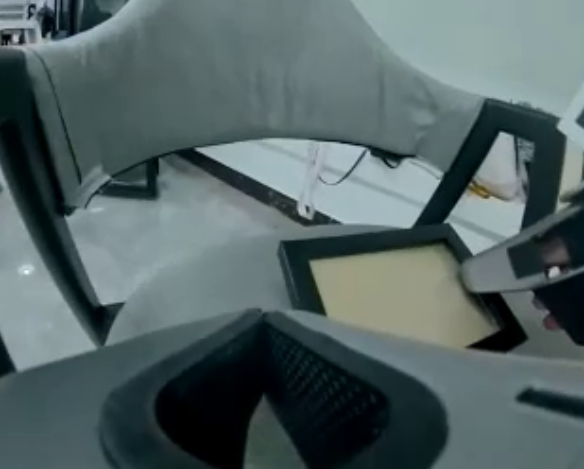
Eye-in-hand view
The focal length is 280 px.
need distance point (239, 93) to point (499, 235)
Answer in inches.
Close to 31.2 inches.
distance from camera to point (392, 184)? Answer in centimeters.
87.0 centimeters or so.
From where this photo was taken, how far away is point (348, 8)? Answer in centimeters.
It's about 33.3 centimeters away.
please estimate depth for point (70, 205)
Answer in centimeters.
16.4 centimeters, roughly.
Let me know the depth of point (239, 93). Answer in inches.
Its depth is about 12.5 inches.
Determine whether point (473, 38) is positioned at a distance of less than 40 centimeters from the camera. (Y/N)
N
